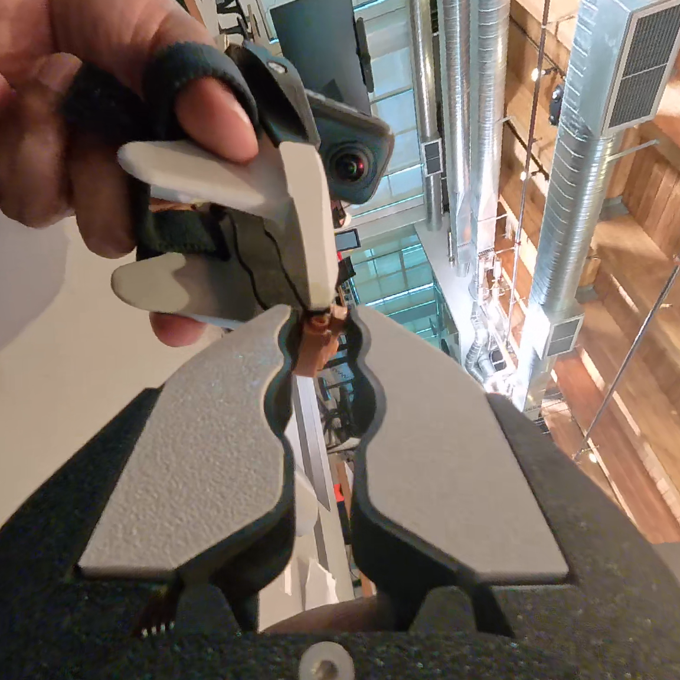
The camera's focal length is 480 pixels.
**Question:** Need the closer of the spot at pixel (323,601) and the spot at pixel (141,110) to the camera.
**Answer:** Looking at the spot at pixel (323,601) and the spot at pixel (141,110), what sits nearer the lens is the spot at pixel (141,110).

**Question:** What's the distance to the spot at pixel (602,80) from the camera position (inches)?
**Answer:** Along the camera's viewing axis, the spot at pixel (602,80) is 105.5 inches out.

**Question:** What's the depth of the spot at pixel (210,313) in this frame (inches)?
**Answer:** The distance from the camera to the spot at pixel (210,313) is 6.4 inches.

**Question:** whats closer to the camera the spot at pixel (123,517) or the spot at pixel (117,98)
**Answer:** Between the spot at pixel (123,517) and the spot at pixel (117,98), the one closer to the camera is the spot at pixel (123,517).

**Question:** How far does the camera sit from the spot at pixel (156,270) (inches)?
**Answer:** The image puts the spot at pixel (156,270) at a depth of 6.6 inches.

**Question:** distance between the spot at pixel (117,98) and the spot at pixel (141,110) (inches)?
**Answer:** Going straight from the spot at pixel (117,98) to the spot at pixel (141,110) covers 0.3 inches.

